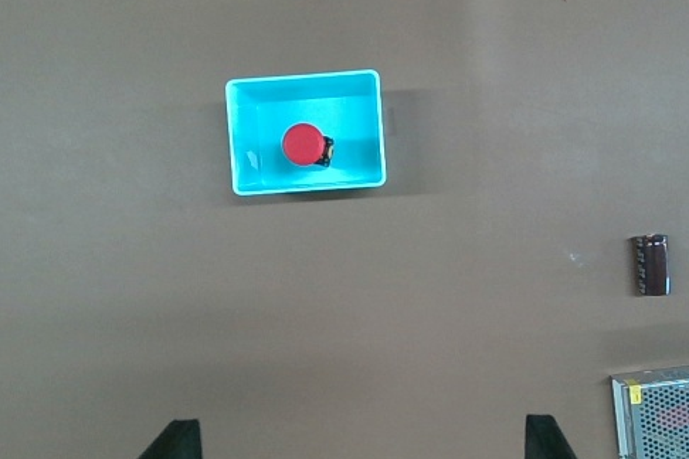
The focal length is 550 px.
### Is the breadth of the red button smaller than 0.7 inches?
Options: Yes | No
No

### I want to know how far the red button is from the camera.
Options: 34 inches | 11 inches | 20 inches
20 inches

